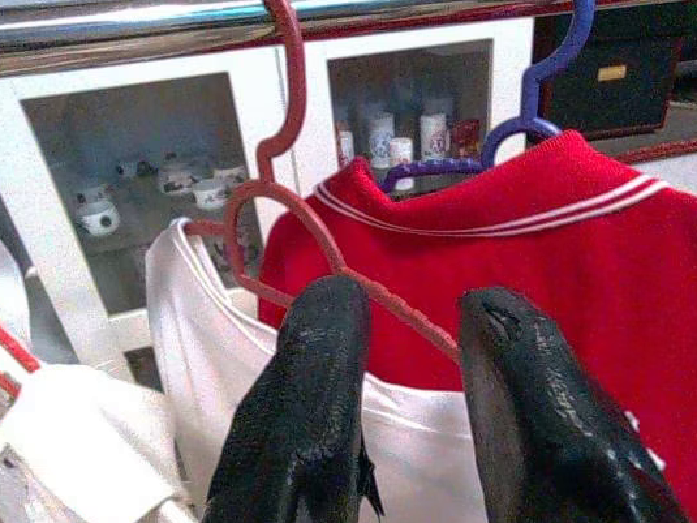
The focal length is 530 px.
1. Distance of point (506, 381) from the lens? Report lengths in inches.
The depth is 2.7 in.
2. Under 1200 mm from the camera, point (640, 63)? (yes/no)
Yes
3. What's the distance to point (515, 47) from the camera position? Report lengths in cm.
I'd estimate 76.3 cm.
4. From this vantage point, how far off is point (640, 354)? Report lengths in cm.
Looks like 22.0 cm.
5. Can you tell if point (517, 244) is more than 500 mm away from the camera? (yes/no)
No
